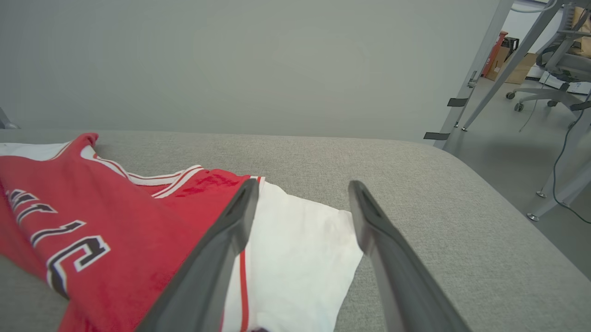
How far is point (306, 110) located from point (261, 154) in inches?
10.3 inches
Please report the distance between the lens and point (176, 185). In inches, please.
9.2 inches
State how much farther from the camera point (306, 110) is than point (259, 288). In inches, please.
15.1 inches
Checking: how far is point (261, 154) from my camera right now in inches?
12.4 inches
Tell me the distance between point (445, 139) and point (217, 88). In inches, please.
23.0 inches
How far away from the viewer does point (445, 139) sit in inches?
23.1 inches
